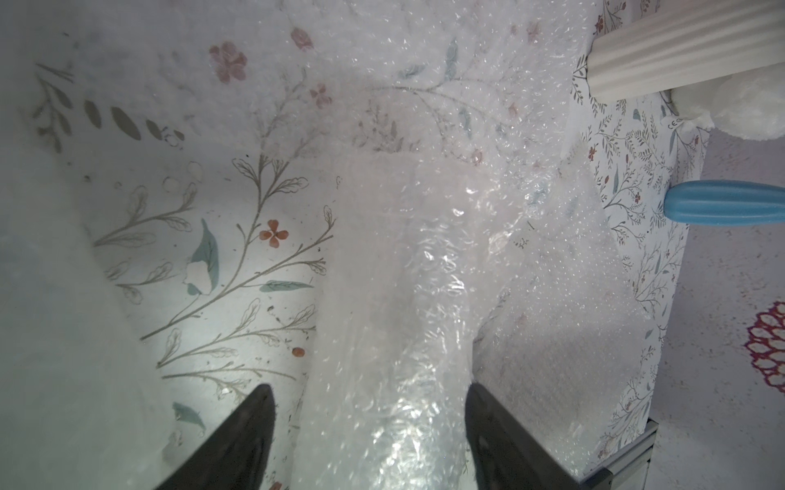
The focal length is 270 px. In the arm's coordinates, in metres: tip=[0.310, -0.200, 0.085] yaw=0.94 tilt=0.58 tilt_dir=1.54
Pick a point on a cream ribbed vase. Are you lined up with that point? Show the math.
Cream ribbed vase: at (644, 46)
Going straight down, the gripper lands at: (311, 315)
Offset right in the image: about 0.275 m
Offset up in the image: about 0.180 m
Image right, in the arm's axes = (cos(yaw), sin(yaw)) = (cos(0.94), sin(0.94)) = (0.590, 0.808)
Image up, in the arm's axes = (-sin(yaw), cos(yaw)) = (-0.808, 0.590)
Move = offset right * image right + offset up * image up = 0.275 * (0.590, 0.808) + 0.180 * (-0.808, 0.590) = (0.017, 0.328) m
Target = tip + move = (0.310, -0.200) + (0.017, 0.328) = (0.327, 0.128) m
Length of the move = sqrt(0.017^2 + 0.328^2) = 0.328 m
Lined up (within 0.02 m)? 0.328 >= 0.02, so no
